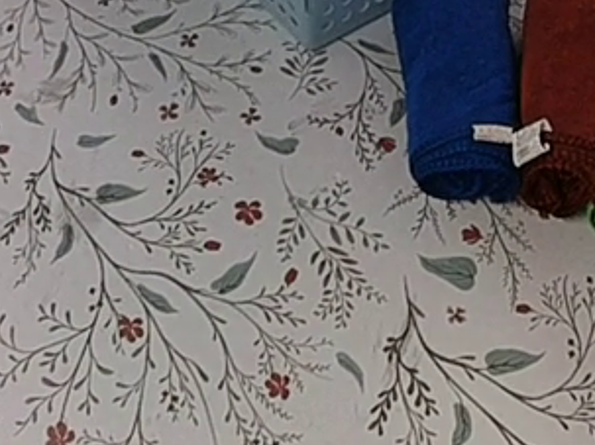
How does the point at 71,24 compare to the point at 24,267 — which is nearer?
the point at 24,267

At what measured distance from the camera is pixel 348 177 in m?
0.395

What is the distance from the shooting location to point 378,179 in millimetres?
393

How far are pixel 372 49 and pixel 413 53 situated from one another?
0.050m

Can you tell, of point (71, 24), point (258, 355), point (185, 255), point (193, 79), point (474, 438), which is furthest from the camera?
point (71, 24)

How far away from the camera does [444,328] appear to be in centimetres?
34.9

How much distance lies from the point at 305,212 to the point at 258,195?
0.030m

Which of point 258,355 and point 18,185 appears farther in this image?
point 18,185

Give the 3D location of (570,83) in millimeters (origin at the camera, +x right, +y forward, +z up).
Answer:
(147, 333, 74)

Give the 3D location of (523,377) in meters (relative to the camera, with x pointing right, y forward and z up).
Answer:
(0.118, 0.334, -0.083)

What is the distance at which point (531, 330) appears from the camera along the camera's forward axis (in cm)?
34.5

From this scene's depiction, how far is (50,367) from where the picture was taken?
0.353 meters

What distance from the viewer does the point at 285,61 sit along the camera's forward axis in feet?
1.439

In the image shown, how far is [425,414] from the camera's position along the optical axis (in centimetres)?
33.0

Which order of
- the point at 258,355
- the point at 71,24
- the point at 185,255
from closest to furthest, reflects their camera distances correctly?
the point at 258,355
the point at 185,255
the point at 71,24

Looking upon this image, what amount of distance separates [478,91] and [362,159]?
0.086 metres

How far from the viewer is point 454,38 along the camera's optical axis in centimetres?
36.8

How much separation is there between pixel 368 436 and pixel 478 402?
0.194 ft

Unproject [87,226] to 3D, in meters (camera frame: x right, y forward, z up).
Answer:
(-0.127, 0.392, -0.004)

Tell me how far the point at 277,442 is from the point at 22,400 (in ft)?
0.472

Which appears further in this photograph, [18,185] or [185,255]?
[18,185]

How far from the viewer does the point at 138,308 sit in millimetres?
366

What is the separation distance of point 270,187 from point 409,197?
0.270ft
